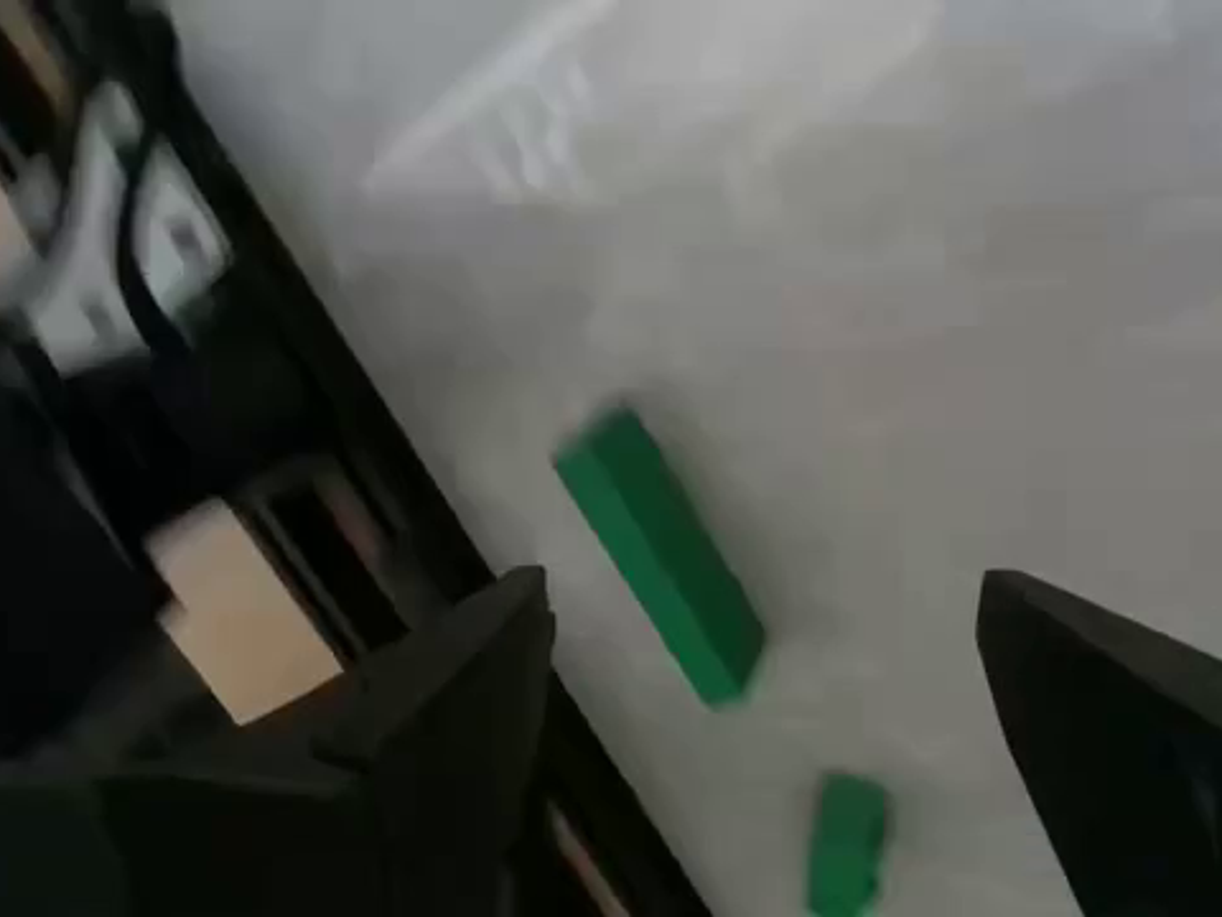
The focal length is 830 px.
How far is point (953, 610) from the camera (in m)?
0.246
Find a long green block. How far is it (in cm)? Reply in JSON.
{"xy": [617, 475], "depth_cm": 23.1}
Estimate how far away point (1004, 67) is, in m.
0.186
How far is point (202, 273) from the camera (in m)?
0.258
